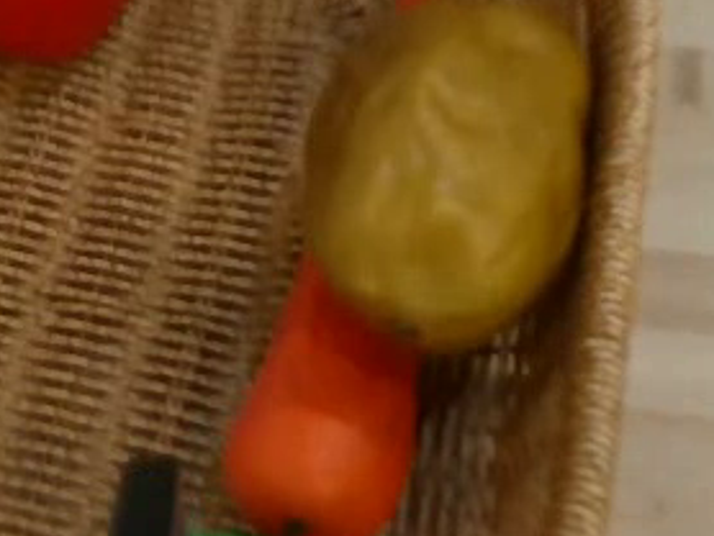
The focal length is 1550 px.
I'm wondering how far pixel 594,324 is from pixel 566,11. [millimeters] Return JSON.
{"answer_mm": 123}
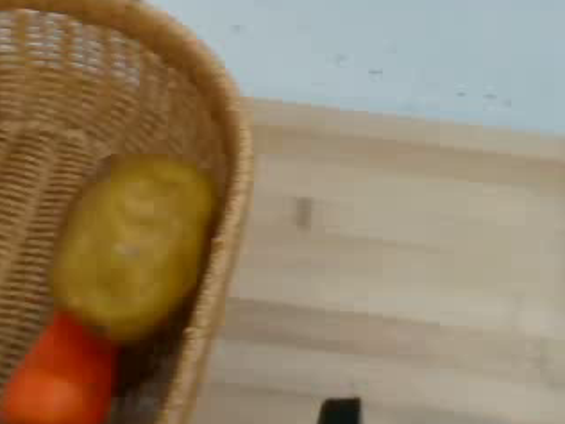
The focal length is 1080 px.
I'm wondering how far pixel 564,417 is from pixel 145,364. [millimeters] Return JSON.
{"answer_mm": 192}
